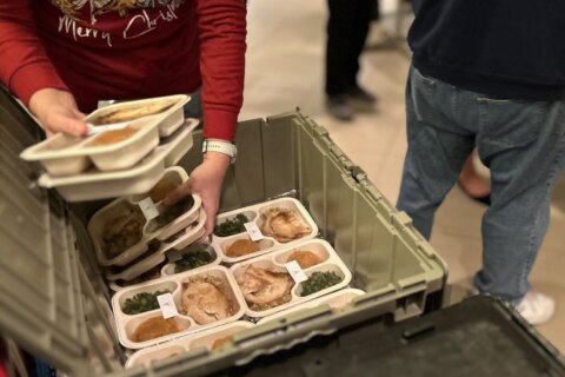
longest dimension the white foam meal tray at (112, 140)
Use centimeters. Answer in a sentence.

Measured along its longest side, the white foam meal tray at (112, 140) is about 23 centimeters.

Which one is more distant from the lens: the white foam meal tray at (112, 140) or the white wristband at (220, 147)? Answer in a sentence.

Seen from the camera, of the white foam meal tray at (112, 140) and the white wristband at (220, 147) the further one is the white wristband.

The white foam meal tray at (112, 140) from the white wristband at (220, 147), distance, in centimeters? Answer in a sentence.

The distance of the white foam meal tray at (112, 140) from the white wristband at (220, 147) is about 27 centimeters.

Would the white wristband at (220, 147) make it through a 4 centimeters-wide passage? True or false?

True.

